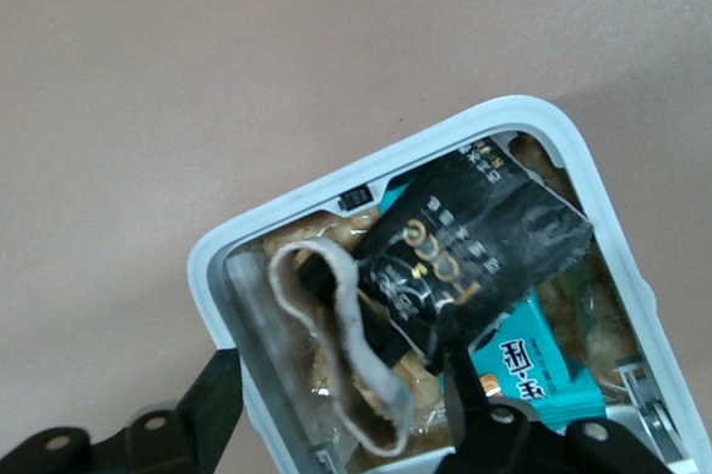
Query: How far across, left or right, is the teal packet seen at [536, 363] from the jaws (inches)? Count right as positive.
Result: 3
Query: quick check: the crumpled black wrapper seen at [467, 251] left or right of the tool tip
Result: right
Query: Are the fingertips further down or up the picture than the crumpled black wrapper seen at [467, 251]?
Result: down
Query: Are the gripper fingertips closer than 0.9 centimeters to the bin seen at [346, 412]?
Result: no
